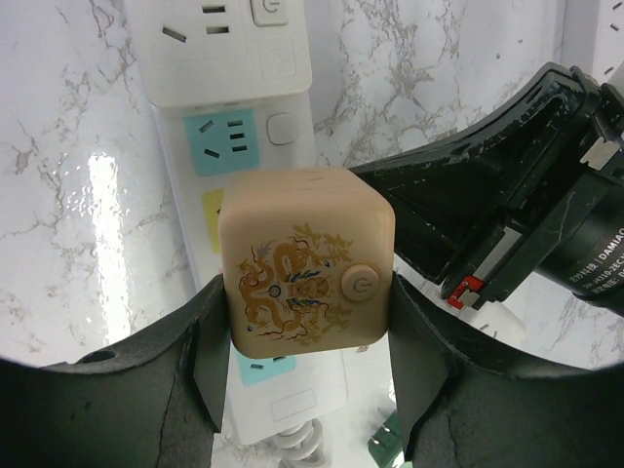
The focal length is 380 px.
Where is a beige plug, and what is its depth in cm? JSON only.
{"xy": [306, 234], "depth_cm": 11.7}
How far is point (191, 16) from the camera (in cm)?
16.8
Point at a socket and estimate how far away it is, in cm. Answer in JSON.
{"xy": [221, 138], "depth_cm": 19.1}
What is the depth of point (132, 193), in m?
0.210
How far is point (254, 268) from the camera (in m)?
0.117
